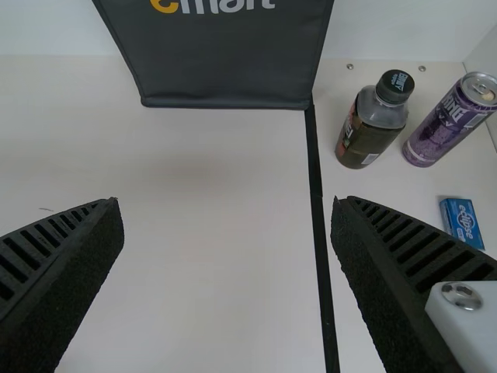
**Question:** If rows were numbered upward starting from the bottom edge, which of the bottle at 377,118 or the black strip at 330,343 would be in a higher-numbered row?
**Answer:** the bottle

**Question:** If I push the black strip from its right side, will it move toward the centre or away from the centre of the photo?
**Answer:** toward the centre

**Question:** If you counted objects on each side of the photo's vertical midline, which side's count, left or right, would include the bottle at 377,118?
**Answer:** right

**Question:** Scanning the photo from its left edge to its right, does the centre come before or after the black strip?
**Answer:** before

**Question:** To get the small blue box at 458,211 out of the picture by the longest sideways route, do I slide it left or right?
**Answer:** left

